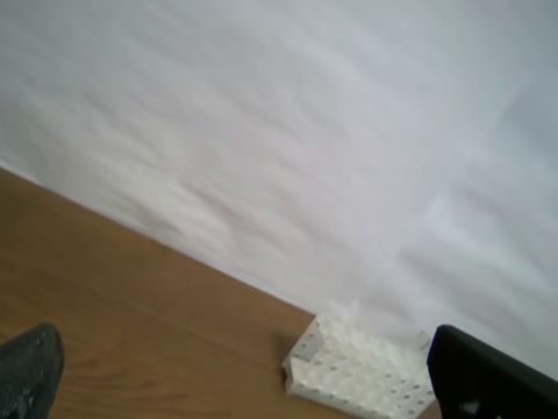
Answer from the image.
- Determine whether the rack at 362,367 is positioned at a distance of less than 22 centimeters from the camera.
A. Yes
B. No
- B
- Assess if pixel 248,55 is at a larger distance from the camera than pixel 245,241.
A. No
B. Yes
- A
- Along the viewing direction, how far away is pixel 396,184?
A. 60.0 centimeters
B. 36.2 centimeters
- A
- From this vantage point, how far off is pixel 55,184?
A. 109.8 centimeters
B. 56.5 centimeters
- B
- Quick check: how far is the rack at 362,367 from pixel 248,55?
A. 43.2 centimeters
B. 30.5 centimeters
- A
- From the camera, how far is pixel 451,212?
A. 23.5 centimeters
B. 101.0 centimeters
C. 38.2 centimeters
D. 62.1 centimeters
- D
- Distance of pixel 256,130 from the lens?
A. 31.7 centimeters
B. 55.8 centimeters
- B
